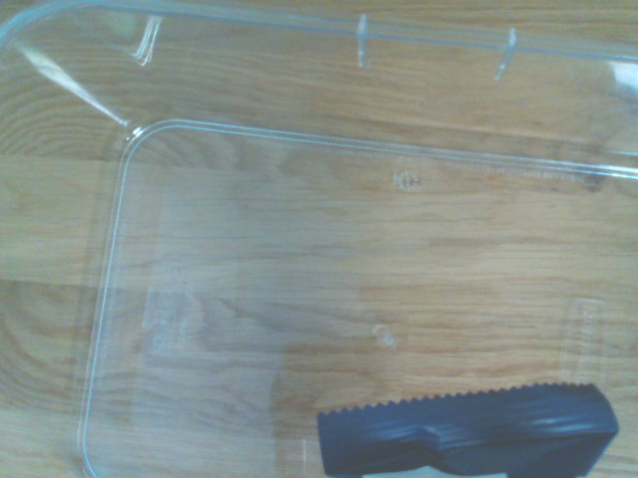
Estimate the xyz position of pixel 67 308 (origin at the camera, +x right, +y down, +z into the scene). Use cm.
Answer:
(-10.3, 3.1, 24.9)

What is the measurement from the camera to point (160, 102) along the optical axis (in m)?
0.250

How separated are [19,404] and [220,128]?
139 millimetres

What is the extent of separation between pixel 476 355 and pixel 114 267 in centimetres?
14.9

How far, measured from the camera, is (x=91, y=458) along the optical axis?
244mm

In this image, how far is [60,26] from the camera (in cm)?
25.0

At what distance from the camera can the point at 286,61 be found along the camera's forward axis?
0.247m

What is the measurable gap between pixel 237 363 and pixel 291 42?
0.132 meters

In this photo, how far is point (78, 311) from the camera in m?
0.248

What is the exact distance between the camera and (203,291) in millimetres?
245

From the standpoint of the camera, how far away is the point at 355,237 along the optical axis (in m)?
0.242

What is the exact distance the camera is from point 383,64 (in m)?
0.244

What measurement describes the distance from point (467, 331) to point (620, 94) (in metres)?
0.110

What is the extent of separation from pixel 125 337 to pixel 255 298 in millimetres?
55

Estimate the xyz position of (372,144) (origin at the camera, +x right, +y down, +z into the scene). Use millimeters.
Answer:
(21, -36, 243)

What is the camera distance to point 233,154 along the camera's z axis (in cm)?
24.7

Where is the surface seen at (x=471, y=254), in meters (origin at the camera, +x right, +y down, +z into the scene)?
(0.059, 0.008, 0.238)

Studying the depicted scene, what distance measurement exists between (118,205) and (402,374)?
134mm
